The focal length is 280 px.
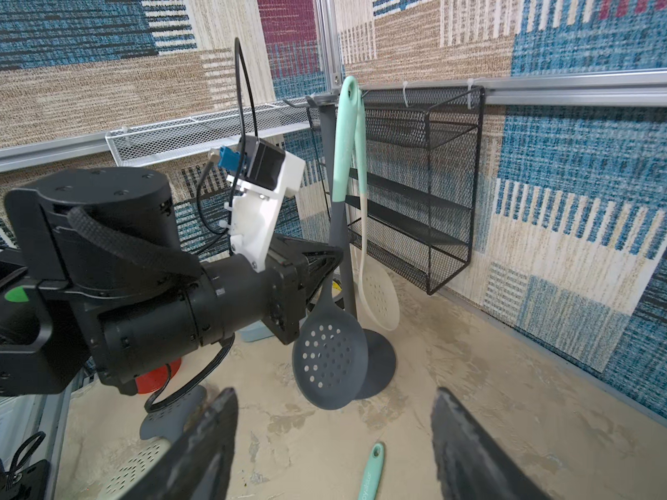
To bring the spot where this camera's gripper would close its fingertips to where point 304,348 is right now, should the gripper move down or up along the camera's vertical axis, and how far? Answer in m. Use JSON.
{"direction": "down", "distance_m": 0.048}

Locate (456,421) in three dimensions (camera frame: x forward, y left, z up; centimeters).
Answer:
(7.9, -3.4, -4.5)

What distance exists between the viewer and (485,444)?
70 mm

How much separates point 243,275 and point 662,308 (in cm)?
51.7

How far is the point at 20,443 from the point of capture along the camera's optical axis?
478 millimetres

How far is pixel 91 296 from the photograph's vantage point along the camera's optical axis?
0.507ft

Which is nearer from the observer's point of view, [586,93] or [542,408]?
[586,93]

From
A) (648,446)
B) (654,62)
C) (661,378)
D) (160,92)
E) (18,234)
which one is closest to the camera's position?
(18,234)

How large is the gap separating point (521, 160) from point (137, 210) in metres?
0.501

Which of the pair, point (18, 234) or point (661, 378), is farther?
point (661, 378)

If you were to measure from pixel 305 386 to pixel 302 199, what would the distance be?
56.3cm

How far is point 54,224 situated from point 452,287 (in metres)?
0.658

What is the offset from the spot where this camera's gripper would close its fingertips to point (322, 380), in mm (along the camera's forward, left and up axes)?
(207, 13, -81)

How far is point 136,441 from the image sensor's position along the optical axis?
454mm

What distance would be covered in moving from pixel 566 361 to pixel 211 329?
55.0 centimetres

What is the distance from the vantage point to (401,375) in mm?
481

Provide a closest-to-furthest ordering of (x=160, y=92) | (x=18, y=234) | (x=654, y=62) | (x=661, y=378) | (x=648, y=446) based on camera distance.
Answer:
(x=18, y=234) → (x=654, y=62) → (x=648, y=446) → (x=661, y=378) → (x=160, y=92)

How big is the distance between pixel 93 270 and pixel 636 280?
1.886ft

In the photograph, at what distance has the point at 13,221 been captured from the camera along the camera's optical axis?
0.140 m

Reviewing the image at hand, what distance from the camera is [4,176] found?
46.5 cm

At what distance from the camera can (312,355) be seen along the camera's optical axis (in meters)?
0.304

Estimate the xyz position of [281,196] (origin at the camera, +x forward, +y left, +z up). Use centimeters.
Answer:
(21.5, 3.9, 3.9)

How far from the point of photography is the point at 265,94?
63.8cm

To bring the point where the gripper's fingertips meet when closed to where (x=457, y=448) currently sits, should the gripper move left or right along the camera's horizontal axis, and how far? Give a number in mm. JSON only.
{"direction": "right", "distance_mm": 33}

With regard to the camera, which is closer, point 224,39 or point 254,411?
point 254,411

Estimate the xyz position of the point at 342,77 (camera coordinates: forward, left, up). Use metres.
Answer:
(0.688, -0.024, 0.397)

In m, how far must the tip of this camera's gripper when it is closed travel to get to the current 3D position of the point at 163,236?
0.133
